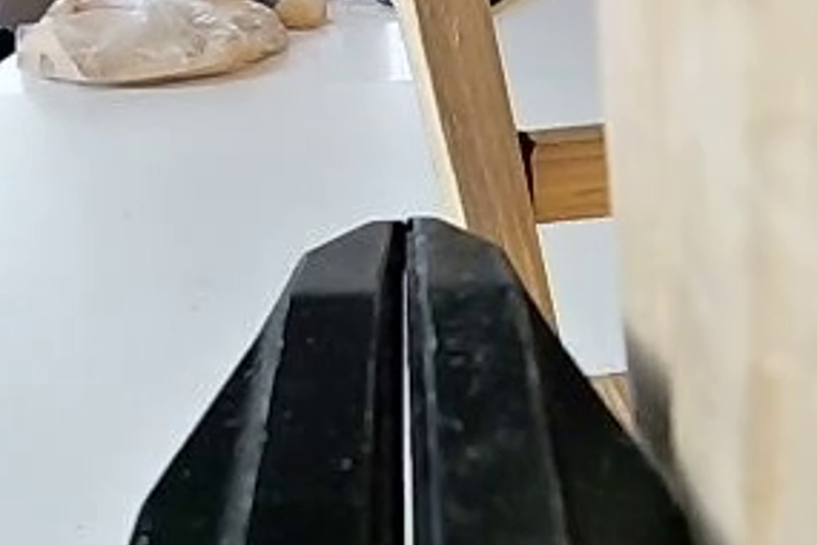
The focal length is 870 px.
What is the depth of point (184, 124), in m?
0.595
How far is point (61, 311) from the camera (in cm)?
41.5
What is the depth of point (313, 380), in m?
0.069
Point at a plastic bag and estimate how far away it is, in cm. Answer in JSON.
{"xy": [196, 30], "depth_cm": 68.1}
